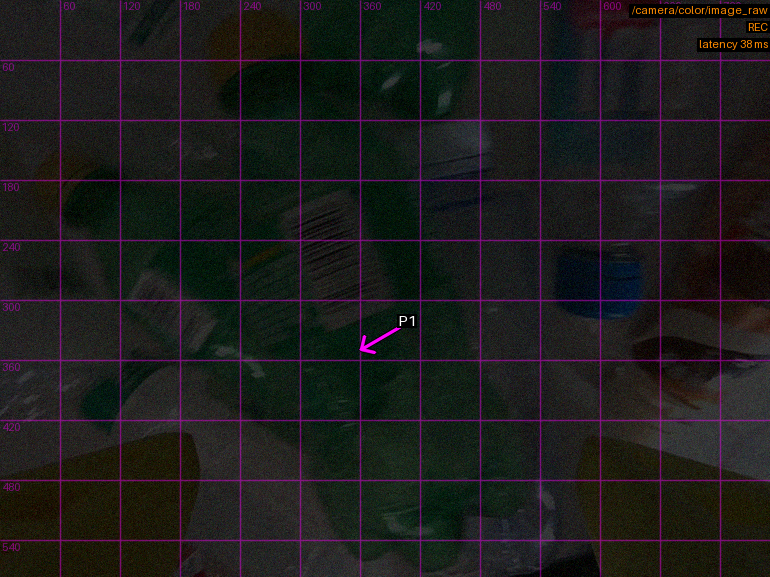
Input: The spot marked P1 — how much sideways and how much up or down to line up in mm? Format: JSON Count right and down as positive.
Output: {"right_mm": -7, "down_mm": -6}
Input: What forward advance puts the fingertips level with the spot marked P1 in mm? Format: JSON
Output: {"estimate_mm": 29}
